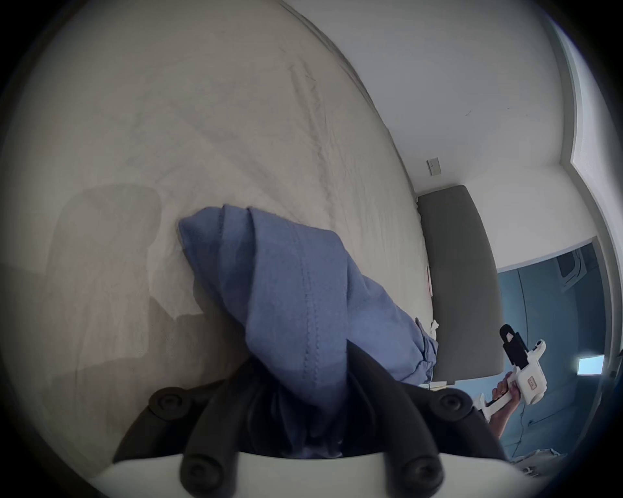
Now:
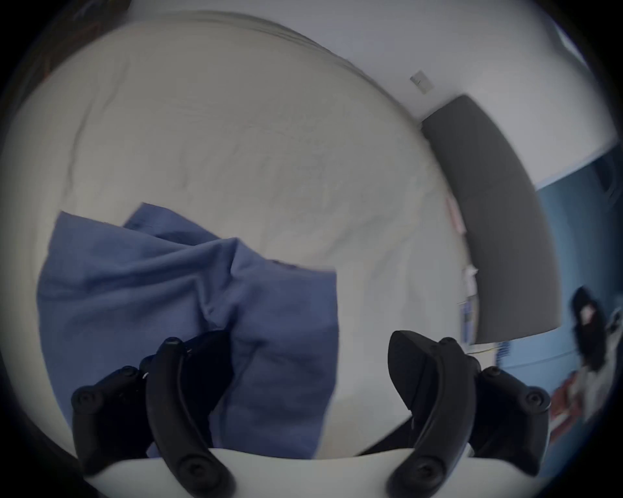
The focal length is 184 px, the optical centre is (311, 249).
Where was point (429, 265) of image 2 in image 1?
[418, 316]
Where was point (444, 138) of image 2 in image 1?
[433, 216]
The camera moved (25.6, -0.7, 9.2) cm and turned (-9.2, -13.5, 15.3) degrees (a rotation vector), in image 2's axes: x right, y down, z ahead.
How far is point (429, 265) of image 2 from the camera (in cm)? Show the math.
Same point in image 1: (418, 316)
Lens distortion: too large to triangulate
Depth ~ 37.0 cm
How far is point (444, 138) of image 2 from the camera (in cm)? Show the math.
Same point in image 1: (433, 216)
Lens distortion: too large to triangulate
Depth ~ 86.9 cm
